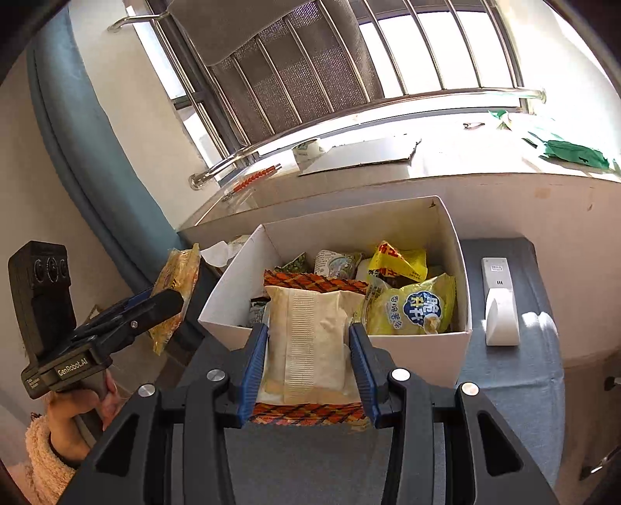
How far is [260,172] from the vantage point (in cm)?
71.4

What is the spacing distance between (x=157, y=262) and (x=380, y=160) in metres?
0.628

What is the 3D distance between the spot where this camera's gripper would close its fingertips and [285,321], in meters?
0.023

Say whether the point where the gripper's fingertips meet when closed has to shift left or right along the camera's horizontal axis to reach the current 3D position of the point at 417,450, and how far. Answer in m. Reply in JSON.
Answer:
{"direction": "right", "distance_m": 0.027}

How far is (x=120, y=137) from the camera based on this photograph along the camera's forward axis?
0.488m

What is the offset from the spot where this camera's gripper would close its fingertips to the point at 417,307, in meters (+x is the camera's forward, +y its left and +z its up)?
(0.068, -0.100, 0.002)

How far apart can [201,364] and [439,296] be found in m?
0.383

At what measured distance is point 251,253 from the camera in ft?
1.223

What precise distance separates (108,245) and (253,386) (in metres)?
0.743

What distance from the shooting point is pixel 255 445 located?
0.756 feet

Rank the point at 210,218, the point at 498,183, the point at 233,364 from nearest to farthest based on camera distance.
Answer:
1. the point at 233,364
2. the point at 498,183
3. the point at 210,218

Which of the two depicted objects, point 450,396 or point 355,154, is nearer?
point 450,396

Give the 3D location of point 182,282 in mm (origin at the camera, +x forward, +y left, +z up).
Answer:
(155, 89, -10)

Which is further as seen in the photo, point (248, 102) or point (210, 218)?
point (248, 102)

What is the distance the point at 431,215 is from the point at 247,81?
0.819m

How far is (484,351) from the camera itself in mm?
206

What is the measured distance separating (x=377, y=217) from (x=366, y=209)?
19mm

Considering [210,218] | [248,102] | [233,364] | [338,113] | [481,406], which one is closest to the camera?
[481,406]

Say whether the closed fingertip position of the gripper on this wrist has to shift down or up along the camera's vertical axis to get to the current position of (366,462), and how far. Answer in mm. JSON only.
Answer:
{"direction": "down", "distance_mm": 159}

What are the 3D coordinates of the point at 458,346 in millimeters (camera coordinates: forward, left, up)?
(140, -110, -56)

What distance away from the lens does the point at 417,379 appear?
0.234 feet

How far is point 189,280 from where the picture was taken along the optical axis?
158 millimetres

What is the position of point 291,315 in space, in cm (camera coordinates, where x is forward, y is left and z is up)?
(11.3, 0.7, -2.3)

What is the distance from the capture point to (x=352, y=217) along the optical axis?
0.328m

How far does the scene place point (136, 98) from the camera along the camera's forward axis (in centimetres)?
50.4

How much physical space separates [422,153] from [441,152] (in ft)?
0.130

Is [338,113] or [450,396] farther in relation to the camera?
[338,113]
